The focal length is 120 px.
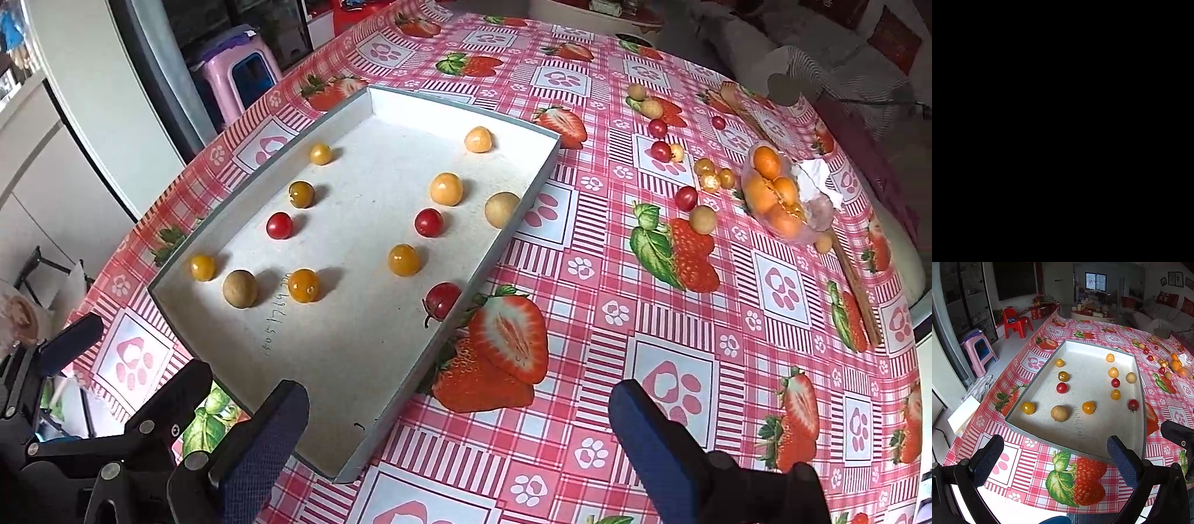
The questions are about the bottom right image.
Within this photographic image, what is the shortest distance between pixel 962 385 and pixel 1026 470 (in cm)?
127.0

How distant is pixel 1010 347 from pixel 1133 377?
5.847 ft

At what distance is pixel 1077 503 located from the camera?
0.114m

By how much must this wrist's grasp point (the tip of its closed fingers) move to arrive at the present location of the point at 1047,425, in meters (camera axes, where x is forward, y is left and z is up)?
(0.069, 0.017, -0.010)

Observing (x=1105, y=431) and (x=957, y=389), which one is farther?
(x=957, y=389)

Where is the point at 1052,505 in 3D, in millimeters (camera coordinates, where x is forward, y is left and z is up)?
(112, 11, -145)

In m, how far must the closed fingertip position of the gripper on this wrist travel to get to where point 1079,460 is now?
0.074

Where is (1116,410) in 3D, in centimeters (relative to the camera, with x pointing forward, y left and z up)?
(21.8, -10.0, -3.2)

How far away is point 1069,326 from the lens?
0.553m

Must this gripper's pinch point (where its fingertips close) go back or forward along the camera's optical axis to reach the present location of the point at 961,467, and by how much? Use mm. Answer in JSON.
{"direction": "back", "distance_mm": 81}

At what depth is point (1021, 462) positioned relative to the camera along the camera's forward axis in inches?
6.12

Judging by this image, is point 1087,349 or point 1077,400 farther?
point 1087,349

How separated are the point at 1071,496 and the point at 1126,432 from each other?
0.136 metres

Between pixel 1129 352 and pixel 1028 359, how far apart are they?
1.130ft

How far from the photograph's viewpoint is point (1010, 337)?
1.902m

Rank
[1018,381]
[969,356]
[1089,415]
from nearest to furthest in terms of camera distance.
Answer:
[1089,415] → [1018,381] → [969,356]

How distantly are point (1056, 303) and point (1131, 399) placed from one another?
4106mm

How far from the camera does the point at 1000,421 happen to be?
19.2 cm

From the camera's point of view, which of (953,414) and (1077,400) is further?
(953,414)

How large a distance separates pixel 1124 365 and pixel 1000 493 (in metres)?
0.401

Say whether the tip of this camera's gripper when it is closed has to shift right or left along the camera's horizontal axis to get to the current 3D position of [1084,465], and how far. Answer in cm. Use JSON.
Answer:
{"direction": "right", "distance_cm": 4.2}

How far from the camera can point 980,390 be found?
102.9 centimetres

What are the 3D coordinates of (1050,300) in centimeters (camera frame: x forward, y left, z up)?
(305.8, 31.8, 286.4)

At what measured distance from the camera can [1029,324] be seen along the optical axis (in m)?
1.935

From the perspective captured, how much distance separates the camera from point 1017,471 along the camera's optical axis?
14.6cm

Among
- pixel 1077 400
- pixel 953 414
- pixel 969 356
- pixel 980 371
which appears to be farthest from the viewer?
pixel 980 371

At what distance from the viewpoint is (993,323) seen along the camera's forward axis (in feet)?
5.065
